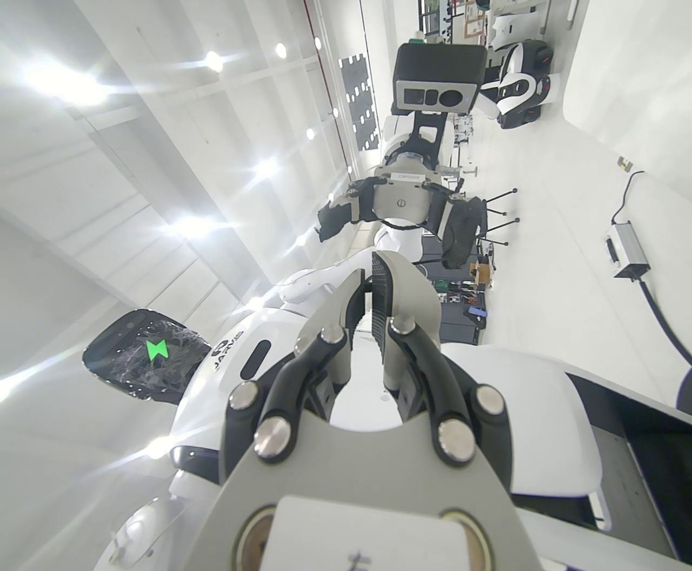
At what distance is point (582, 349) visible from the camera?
159.6cm

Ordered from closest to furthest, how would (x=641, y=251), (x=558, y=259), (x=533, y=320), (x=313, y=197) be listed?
(x=641, y=251)
(x=558, y=259)
(x=533, y=320)
(x=313, y=197)

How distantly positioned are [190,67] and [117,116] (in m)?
1.490

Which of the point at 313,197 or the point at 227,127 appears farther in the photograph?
the point at 313,197

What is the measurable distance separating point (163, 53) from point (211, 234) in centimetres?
269.4

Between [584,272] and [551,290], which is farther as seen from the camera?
[551,290]

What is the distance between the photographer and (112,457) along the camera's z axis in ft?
10.163

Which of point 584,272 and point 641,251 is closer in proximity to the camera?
point 641,251

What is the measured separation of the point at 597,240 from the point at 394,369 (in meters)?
1.965

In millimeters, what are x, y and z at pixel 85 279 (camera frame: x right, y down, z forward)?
(-3528, 160, 3021)

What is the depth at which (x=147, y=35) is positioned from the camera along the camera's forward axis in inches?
133.53

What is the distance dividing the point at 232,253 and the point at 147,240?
134.2 cm

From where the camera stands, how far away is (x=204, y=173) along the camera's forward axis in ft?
13.586

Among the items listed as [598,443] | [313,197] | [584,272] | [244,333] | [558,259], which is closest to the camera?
[244,333]

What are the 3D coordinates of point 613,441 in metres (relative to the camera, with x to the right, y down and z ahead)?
(0.490, 0.346, 0.476)

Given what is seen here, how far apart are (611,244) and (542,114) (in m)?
1.800

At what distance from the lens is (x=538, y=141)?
2.421 metres

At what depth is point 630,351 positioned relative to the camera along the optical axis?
46.71 inches

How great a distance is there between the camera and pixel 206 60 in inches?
159.09

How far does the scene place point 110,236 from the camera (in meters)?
3.164

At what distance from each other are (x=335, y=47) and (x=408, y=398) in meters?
8.268

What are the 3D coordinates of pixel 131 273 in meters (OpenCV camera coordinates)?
(-3.302, 0.095, 3.377)

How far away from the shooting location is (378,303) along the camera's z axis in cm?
11.4
